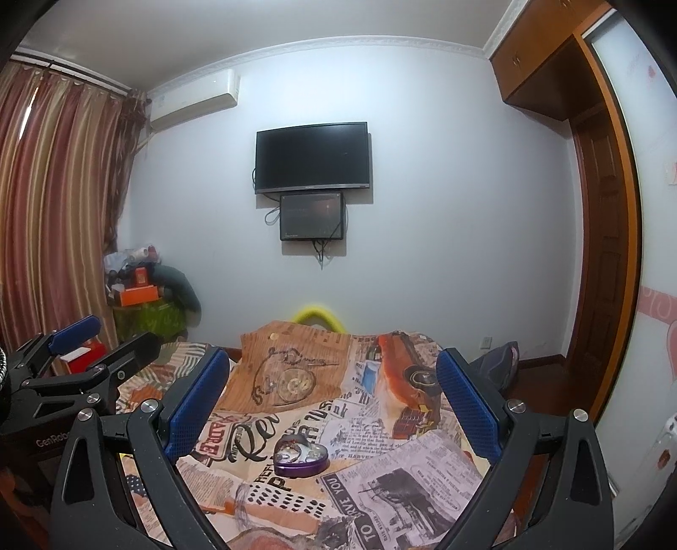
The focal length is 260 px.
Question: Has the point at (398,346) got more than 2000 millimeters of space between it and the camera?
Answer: no

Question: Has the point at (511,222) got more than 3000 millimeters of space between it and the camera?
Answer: no

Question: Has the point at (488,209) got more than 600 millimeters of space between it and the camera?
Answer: yes

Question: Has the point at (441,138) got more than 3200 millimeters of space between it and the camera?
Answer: no

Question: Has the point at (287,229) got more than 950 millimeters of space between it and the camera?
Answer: yes

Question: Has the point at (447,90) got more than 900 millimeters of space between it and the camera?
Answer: yes

